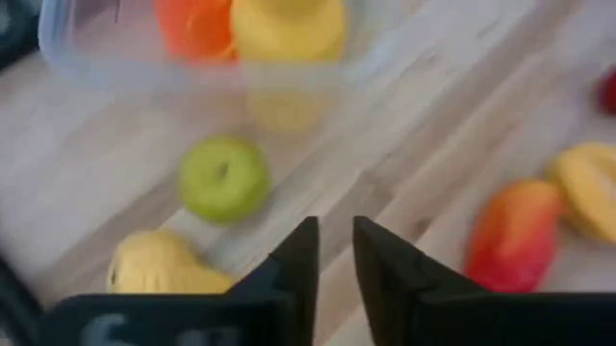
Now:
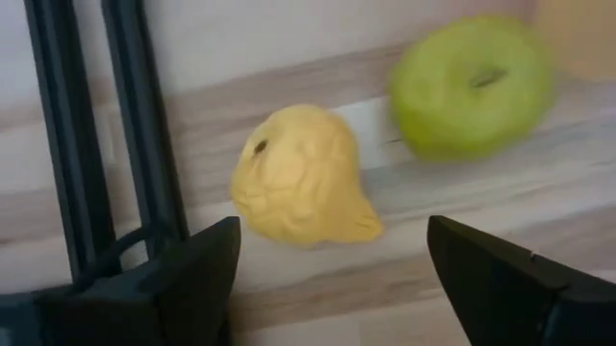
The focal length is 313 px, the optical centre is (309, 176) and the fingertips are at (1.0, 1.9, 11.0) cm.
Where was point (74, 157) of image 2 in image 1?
out of view
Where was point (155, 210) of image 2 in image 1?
out of view
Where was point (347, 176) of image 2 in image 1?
[177, 262]
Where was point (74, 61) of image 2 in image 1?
out of view
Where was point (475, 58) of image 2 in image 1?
[210, 165]
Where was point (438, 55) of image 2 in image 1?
[191, 172]
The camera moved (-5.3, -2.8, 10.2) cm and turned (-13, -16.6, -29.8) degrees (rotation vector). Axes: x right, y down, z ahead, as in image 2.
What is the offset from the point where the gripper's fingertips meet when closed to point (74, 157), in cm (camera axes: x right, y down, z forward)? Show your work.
Same point in image 1: out of view, so can't triangulate
Depth by eye ≈ 19.3 cm
Right of the camera ≈ -14.7 cm
Down from the camera ≈ -1.2 cm
From the fingertips = (right, down, depth) - fingertips = (-14.7, -1.2, 19.3) - (1.0, 1.9, 11.0) = (-15.7, -3.1, 8.3) cm
If I closed now, would that point be between the fingertips? no
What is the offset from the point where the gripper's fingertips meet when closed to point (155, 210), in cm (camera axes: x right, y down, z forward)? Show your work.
Same point in image 1: out of view, so can't triangulate
Depth by eye ≈ 19.3 cm
Right of the camera = (x - centre x) * depth / focal length = (155 - 309) * 19.3 / 313 = -9.5 cm
Down from the camera = (y - centre y) * depth / focal length = (210 - 176) * 19.3 / 313 = 2.1 cm
From the fingertips = (right, down, depth) - fingertips = (-9.5, 2.1, 19.3) - (1.0, 1.9, 11.0) = (-10.5, 0.2, 8.3) cm
If I closed now, would that point be between the fingertips? no
